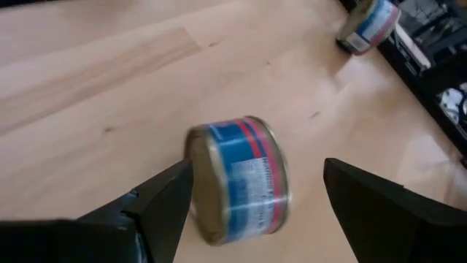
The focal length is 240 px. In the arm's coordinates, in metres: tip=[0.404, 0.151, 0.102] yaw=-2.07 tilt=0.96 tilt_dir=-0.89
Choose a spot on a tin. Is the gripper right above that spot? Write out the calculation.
Tin: at (237, 179)
Going straight down, the gripper lands at: (231, 184)
Offset right in the image ≈ 0.003 m
Offset up in the image ≈ 0.003 m
Image right, in the arm's axes = (cos(yaw), sin(yaw)) = (cos(-2.07), sin(-2.07)) = (-0.479, -0.878)
Image up, in the arm's axes = (-sin(yaw), cos(yaw)) = (0.878, -0.479)
Move = offset right * image right + offset up * image up = 0.003 * (-0.479, -0.878) + 0.003 * (0.878, -0.479) = (0.001, -0.004) m
New position = tip + move = (0.404, 0.151) + (0.001, -0.004) = (0.405, 0.147) m
Distance to move = sqrt(0.001^2 + (-0.004)^2) = 0.004 m
Lined up (within 0.02 m)? 0.004 < 0.02, so yes
